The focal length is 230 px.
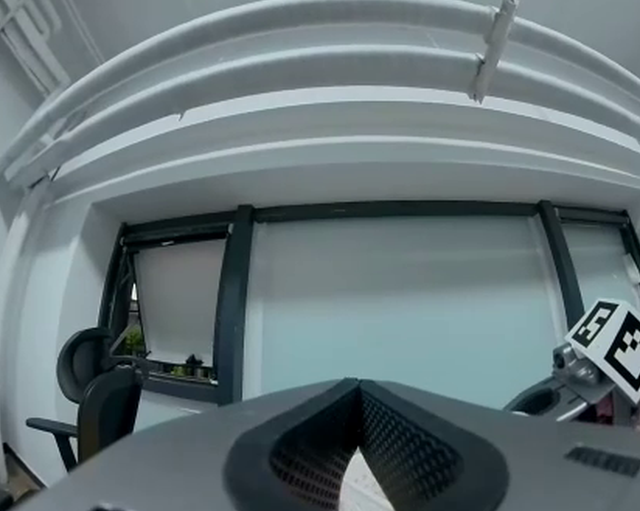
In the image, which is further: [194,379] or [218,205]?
[218,205]

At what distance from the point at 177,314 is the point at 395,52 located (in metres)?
1.71

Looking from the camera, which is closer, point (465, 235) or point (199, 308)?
point (465, 235)

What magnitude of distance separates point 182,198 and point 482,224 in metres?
1.61

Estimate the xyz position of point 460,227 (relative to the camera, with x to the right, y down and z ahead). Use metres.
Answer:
(0.752, -0.161, 1.124)

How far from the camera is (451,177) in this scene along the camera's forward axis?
3.112ft

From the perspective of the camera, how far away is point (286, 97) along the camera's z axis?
36.49 inches

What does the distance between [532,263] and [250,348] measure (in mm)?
1542

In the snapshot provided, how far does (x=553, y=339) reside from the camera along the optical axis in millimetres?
807

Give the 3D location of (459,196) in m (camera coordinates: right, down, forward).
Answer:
(0.717, -0.321, 1.081)

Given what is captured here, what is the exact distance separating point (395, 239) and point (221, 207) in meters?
0.94

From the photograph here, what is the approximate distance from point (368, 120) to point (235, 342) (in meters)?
1.14

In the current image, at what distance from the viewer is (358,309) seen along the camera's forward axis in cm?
106.0

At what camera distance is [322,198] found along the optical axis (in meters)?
1.17

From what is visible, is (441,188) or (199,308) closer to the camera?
(441,188)

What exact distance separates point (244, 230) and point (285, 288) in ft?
1.16

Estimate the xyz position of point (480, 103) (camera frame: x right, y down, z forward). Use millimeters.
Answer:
(631, -643, 735)

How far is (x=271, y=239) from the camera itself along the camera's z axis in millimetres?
1255

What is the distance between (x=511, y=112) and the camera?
0.78 metres

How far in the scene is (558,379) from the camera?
0.498 ft

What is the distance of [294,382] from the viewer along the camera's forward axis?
0.98 m
